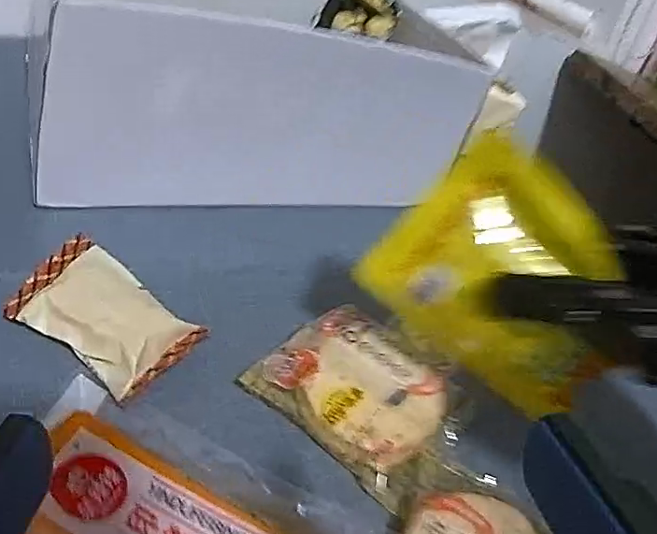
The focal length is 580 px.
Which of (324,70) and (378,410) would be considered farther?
(324,70)

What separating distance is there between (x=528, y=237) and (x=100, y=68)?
0.21 meters

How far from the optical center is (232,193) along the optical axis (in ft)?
1.11

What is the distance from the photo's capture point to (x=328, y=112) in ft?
1.07

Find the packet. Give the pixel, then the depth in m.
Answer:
(476, 251), 0.227 m

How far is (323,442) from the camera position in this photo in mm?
237

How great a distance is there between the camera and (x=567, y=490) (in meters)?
0.09

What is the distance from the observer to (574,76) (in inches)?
29.91

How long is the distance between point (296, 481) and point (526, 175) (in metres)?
0.15

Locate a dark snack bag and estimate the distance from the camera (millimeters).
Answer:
(359,12), 394 millimeters

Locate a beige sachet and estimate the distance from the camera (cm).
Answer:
[102,321], 23.2 cm

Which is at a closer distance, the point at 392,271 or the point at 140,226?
the point at 392,271

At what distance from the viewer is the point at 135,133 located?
28.0 cm

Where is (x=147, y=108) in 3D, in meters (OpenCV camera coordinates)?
(-0.091, -0.080, 0.272)

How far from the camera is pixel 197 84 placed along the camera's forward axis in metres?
0.28

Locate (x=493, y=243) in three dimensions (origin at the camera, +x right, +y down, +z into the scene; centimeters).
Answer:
(6.7, -0.9, 22.5)

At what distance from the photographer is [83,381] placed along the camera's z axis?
20.7cm

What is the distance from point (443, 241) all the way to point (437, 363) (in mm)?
81

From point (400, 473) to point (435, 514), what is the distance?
0.092 feet

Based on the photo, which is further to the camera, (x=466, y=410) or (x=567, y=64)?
(x=567, y=64)

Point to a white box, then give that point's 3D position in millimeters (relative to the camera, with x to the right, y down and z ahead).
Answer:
[247, 101], at (-43, -88, 296)
